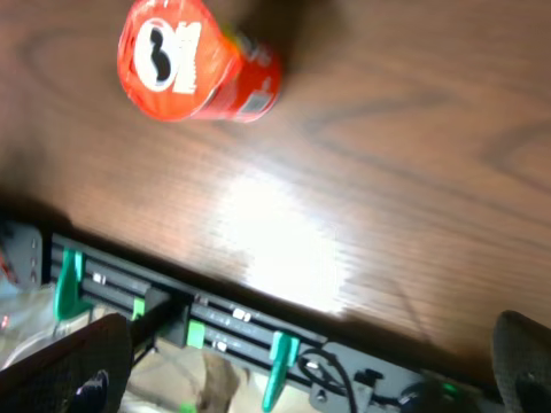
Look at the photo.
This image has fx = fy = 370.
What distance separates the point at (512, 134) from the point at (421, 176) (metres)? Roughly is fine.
0.07 metres
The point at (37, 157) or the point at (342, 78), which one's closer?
The point at (342, 78)
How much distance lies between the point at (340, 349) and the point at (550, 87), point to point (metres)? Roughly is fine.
0.24 metres
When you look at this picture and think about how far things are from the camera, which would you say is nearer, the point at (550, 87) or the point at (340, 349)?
The point at (550, 87)
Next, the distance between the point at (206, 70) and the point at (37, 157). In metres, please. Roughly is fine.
0.29 metres
